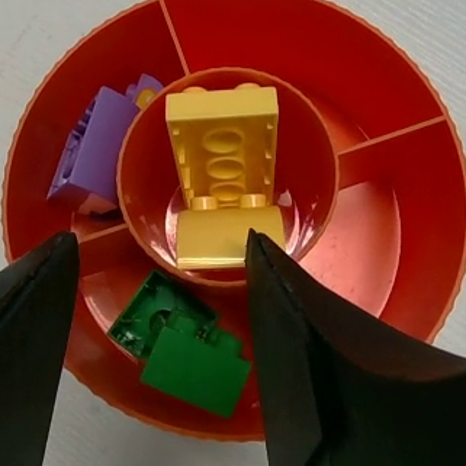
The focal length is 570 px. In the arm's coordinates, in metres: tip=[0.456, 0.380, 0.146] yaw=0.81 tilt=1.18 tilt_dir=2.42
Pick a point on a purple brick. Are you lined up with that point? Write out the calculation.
Purple brick: at (86, 174)
Spot straight below the gripper: (164, 252)
Gap right in the image: about -0.024 m
Gap up in the image: about 0.024 m
Image right, in the arm's axes = (cos(yaw), sin(yaw)) = (cos(0.81), sin(0.81)) = (0.689, 0.724)
Image up, in the arm's axes = (-sin(yaw), cos(yaw)) = (-0.724, 0.689)
Move = gap right * image right + gap up * image up = -0.024 * (0.689, 0.724) + 0.024 * (-0.724, 0.689) = (-0.034, -0.001) m
Target = tip + move = (0.456, 0.380) + (-0.034, -0.001) = (0.422, 0.379) m
Distance to move = sqrt((-0.034)^2 + (-0.001)^2) = 0.034 m
Lined up (within 0.02 m)? 0.034 >= 0.02, so no
